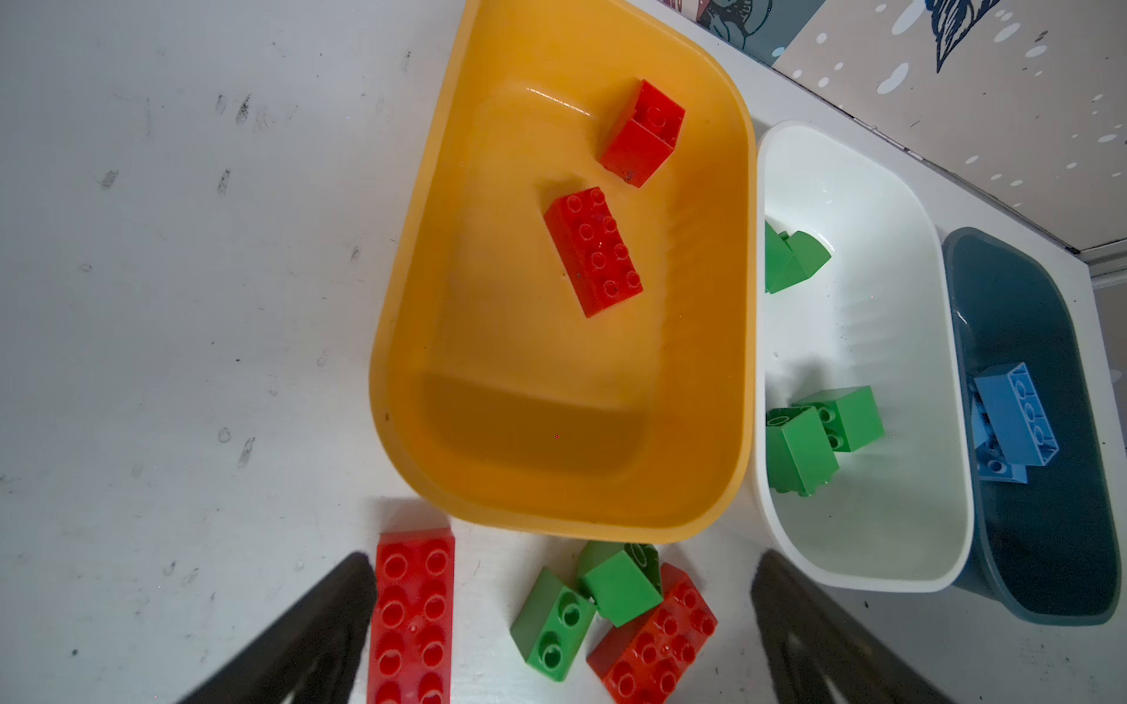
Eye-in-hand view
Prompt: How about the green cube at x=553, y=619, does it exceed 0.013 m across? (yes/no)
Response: yes

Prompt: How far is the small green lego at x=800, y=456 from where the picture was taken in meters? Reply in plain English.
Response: It's 0.232 m away.

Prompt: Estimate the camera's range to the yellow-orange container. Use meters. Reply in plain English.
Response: Close to 0.216 m.

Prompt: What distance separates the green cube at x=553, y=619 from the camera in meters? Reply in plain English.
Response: Roughly 0.172 m from the viewpoint.

